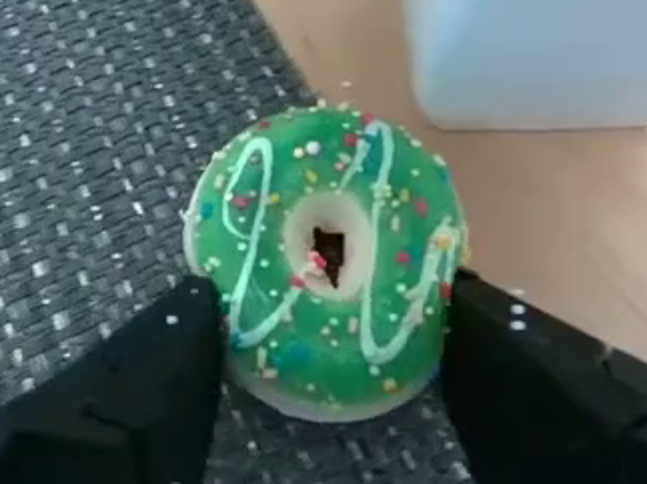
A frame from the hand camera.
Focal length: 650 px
narrower than 90mm, the green donut at [335, 337]?

yes

Give the depth of the green donut at [335, 337] relative to the camera. Reply in plain English.

Somewhere near 91mm.

